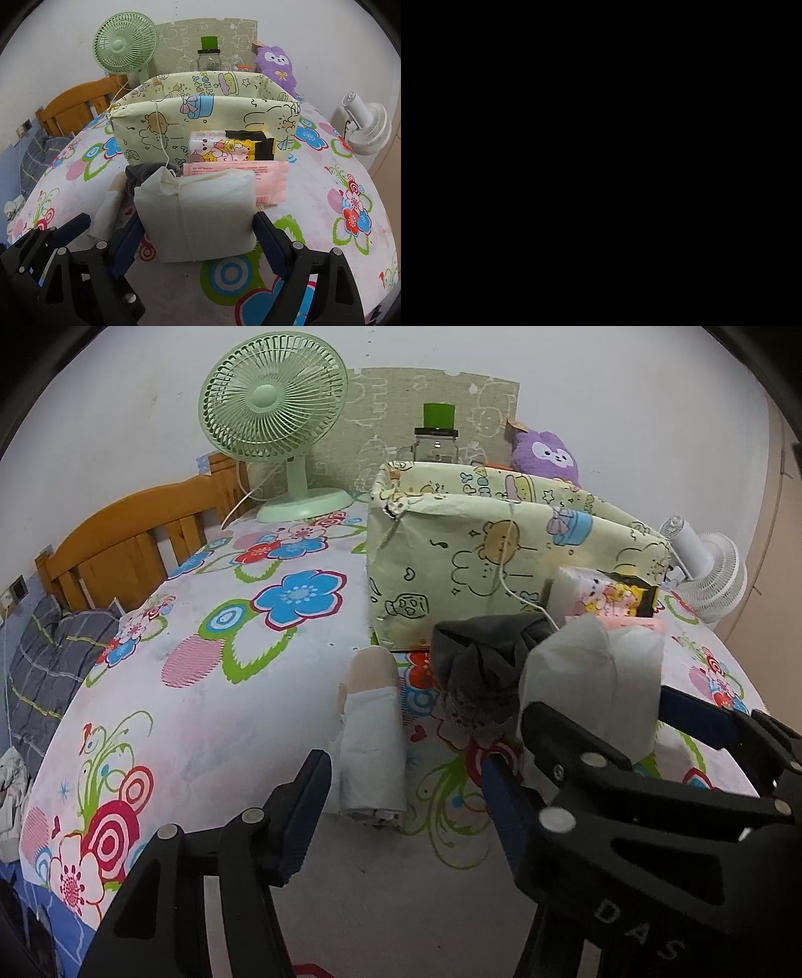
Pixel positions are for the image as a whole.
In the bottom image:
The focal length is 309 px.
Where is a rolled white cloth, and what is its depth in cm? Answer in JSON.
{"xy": [374, 758], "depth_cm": 12.4}
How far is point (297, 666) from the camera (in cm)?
18.6
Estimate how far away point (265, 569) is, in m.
0.290
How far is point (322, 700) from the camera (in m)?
0.167
